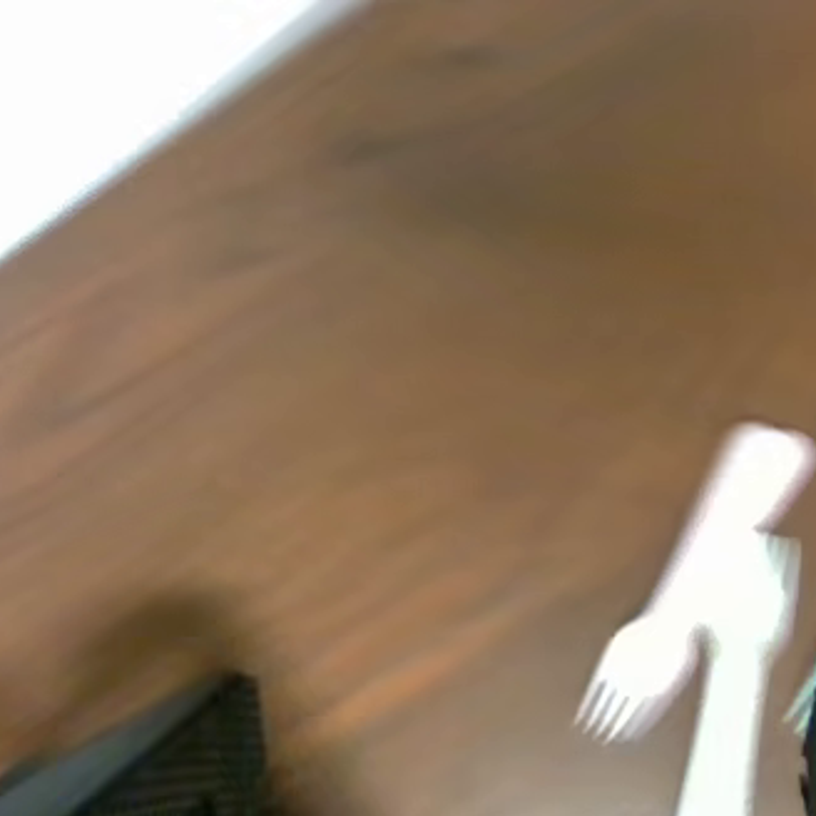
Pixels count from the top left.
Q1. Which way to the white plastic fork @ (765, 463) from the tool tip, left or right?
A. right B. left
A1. A

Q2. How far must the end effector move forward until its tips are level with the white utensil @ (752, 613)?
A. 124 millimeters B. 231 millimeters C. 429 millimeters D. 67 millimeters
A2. B

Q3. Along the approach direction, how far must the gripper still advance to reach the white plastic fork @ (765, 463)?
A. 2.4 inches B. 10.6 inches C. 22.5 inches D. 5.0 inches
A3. B

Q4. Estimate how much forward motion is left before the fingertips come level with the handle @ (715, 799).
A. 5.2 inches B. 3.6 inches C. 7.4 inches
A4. C

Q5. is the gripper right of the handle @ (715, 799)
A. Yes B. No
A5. B

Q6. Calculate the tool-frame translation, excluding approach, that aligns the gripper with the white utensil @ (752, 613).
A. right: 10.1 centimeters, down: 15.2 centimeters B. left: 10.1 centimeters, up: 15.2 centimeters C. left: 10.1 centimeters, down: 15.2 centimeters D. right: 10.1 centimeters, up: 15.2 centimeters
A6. A

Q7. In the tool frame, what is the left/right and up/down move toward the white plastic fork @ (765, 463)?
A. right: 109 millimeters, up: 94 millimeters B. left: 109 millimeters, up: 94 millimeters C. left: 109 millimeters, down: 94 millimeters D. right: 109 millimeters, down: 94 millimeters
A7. D

